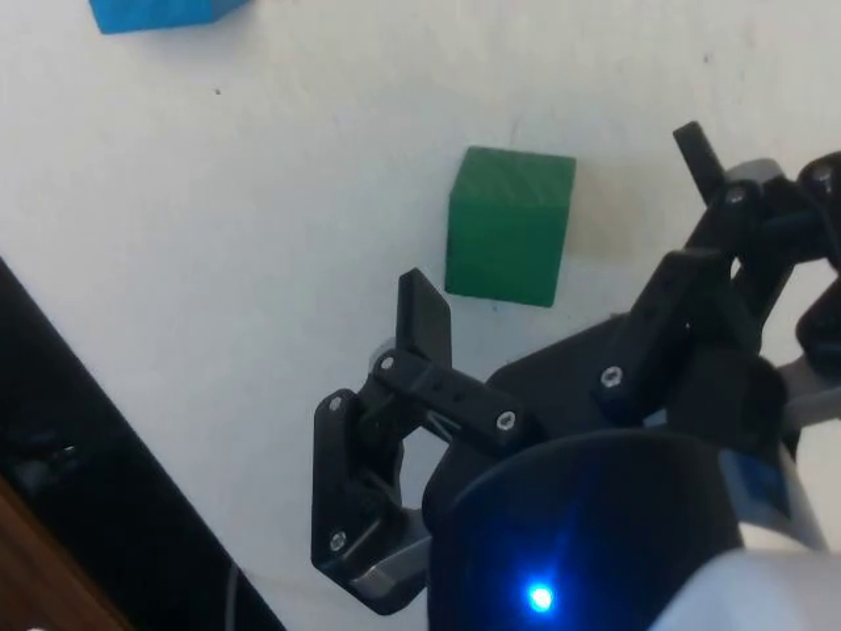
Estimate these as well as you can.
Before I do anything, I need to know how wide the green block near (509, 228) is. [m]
0.048
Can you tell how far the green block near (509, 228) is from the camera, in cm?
32.6
